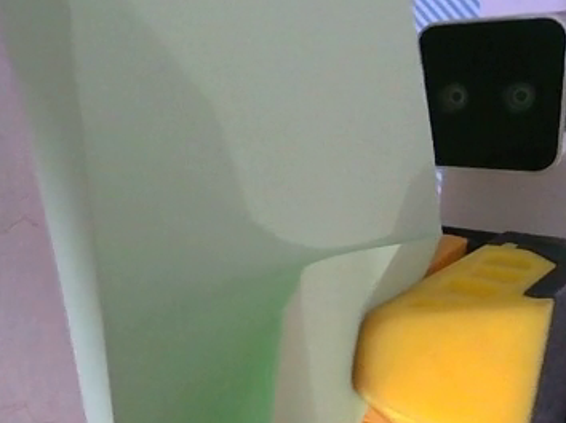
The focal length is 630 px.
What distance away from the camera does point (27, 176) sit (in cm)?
26.5

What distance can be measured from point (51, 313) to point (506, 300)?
8.95 inches

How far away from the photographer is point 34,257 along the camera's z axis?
274mm

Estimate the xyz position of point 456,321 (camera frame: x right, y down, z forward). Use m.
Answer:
(0.032, 0.021, 0.118)

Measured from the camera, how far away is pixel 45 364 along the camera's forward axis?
0.287 m

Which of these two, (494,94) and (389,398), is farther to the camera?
(494,94)

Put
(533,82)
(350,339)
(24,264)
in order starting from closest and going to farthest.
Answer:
(350,339) → (533,82) → (24,264)

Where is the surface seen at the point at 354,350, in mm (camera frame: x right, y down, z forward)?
(13, 26, 118)

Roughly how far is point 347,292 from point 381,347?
0.042 feet

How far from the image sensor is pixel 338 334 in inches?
4.38

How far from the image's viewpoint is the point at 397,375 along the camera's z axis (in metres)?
0.116

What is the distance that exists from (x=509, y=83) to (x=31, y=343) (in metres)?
0.223

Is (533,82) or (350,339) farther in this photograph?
(533,82)

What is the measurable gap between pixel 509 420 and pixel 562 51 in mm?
102

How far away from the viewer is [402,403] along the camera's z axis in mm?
116

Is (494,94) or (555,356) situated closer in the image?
(555,356)

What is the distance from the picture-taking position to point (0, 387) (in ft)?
0.844

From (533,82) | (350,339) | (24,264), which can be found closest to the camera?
(350,339)

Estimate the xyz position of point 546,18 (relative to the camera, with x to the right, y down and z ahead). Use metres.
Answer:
(0.068, -0.050, 0.173)

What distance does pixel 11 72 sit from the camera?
0.825ft

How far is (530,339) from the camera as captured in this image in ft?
0.394

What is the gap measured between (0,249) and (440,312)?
199 millimetres
